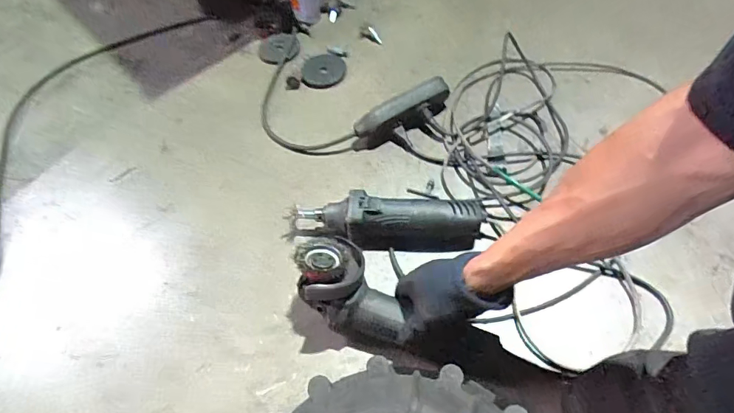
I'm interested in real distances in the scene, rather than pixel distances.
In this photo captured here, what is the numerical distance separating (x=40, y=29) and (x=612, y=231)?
4.391 feet

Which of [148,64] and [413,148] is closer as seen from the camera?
[413,148]

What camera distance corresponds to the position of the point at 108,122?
0.88 m

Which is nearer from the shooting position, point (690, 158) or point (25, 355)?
point (690, 158)

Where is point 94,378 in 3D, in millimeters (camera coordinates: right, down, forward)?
(-370, 234, 605)

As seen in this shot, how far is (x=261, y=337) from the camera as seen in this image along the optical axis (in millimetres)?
616

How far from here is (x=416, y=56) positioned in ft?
3.39

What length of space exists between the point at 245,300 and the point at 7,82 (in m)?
0.72

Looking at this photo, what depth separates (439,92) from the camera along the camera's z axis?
0.78m

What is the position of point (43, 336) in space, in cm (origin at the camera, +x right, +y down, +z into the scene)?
(-47.0, 18.9, 64.7)

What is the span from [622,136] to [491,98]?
0.47 m

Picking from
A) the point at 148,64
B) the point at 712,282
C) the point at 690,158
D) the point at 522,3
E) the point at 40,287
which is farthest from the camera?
the point at 522,3

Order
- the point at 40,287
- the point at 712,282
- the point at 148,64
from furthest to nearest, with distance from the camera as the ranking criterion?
the point at 148,64 → the point at 40,287 → the point at 712,282

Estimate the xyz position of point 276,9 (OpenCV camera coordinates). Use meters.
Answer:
(-0.197, -0.431, 0.973)

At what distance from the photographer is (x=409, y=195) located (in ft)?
2.39

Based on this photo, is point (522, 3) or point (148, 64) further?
point (522, 3)

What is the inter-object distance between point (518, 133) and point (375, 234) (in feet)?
1.03

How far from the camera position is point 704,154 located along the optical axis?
305 millimetres

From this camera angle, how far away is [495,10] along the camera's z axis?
1.05 metres

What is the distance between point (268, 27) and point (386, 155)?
17.62 inches

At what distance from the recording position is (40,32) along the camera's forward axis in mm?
1112

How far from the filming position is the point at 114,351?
0.62 m

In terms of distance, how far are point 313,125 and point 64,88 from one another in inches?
22.70
